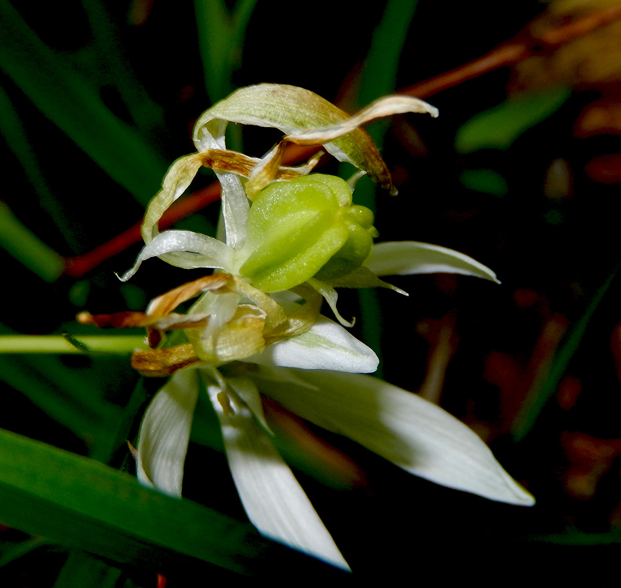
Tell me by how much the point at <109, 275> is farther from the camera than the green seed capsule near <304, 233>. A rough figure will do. 0.03 m
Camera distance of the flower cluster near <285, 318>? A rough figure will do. 0.05 m
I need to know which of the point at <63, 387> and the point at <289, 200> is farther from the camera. the point at <63, 387>
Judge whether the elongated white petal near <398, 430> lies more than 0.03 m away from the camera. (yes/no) yes
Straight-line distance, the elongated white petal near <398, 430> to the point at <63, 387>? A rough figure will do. 0.03 m
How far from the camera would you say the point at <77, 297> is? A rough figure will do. 0.07 m
